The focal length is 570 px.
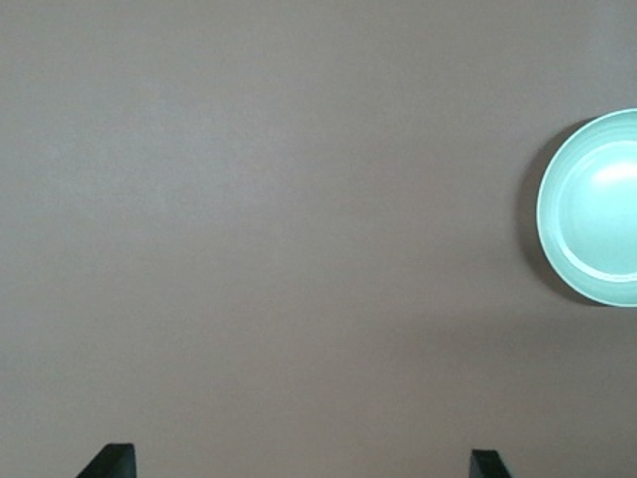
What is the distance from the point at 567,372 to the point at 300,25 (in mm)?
461

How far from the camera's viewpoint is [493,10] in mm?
573

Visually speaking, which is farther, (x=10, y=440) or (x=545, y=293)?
(x=10, y=440)

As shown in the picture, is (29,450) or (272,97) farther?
(29,450)

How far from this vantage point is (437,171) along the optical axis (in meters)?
0.587

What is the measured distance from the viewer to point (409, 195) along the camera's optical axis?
1.937 ft

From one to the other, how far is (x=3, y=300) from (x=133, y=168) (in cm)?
20.5

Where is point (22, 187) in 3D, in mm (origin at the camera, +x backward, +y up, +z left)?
(-611, 54, 313)

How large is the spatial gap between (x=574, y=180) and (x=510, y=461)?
1.021ft

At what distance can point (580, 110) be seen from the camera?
22.67 inches

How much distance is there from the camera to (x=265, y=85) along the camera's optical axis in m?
0.590

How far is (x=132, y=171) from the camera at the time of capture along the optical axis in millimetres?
604

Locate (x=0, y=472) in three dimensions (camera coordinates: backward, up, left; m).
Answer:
(-0.637, -0.264, 0.359)

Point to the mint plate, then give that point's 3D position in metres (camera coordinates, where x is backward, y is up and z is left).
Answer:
(636,205), at (-0.577, 0.035, -0.331)

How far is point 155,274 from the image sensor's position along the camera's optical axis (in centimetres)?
61.1

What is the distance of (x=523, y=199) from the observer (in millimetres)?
585

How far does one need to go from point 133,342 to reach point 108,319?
3.7 centimetres
